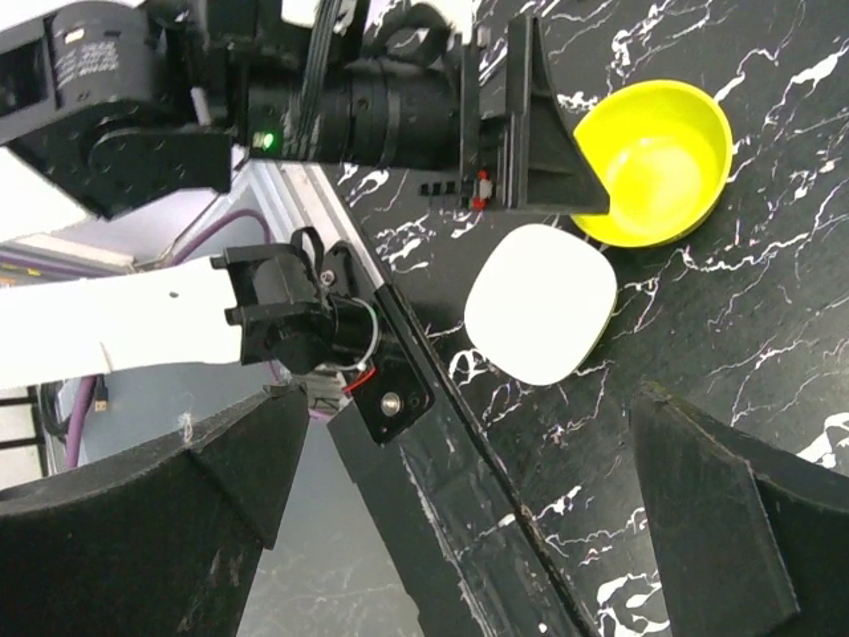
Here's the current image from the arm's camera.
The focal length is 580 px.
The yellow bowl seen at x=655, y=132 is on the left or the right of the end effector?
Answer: right
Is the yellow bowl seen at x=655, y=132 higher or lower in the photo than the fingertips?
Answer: higher
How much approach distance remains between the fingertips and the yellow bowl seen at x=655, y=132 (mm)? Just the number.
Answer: 282
